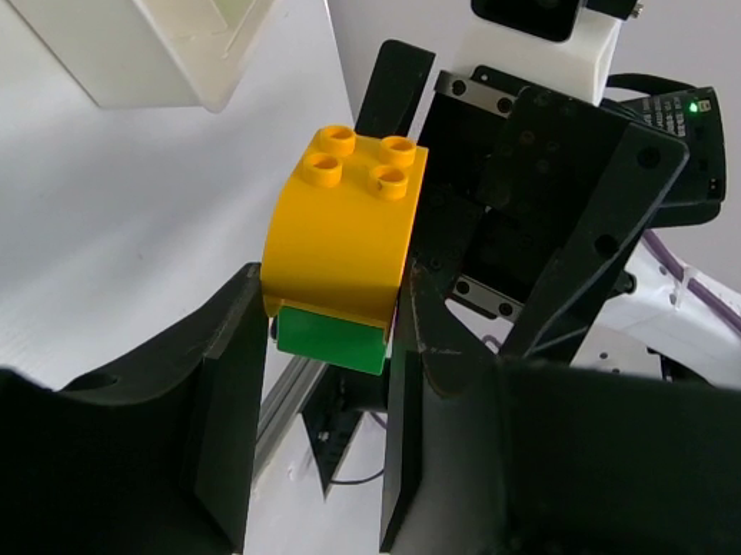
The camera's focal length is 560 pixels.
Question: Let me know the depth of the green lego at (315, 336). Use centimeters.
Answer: about 13.7 cm

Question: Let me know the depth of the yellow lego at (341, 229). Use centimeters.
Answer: about 12.7 cm

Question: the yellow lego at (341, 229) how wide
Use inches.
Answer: about 1.2 in

